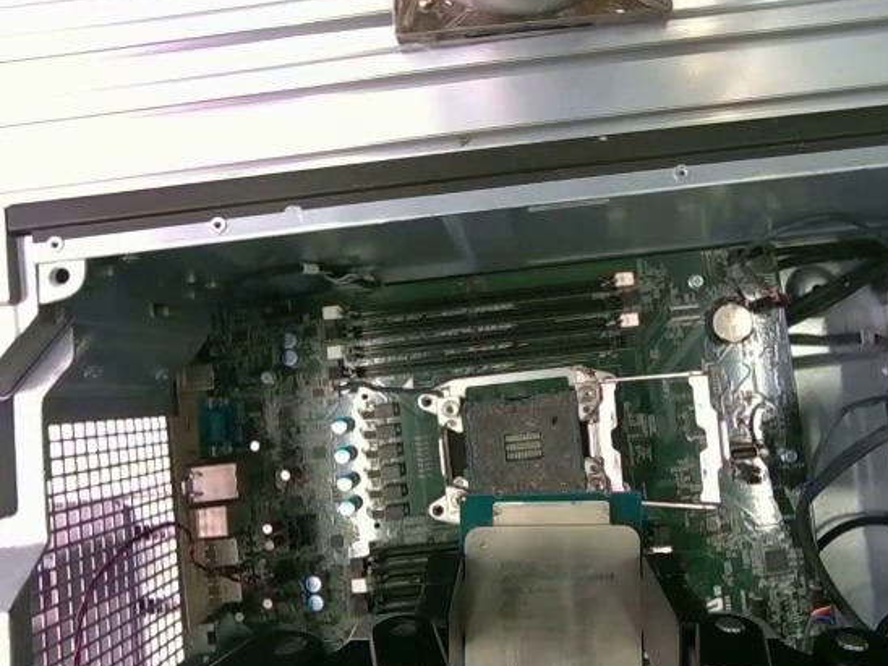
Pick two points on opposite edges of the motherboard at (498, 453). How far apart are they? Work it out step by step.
Physical size: about 30.4 cm
Edges: (187, 465), (799, 443)
Size in the image = sqrt((799 - 187)^2 + (465 - 443)^2) = 612 px
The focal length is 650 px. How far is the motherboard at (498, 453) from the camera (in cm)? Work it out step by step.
Distance = focal length * physical size / size in the image = 650 * 30.4 / 612 = 32.3 cm
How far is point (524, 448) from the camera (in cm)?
32.7
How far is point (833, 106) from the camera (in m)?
0.354
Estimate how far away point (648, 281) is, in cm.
33.6
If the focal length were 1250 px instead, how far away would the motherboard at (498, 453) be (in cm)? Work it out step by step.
Distance = focal length * physical size / size in the image = 1250 * 30.4 / 612 = 62.1 cm
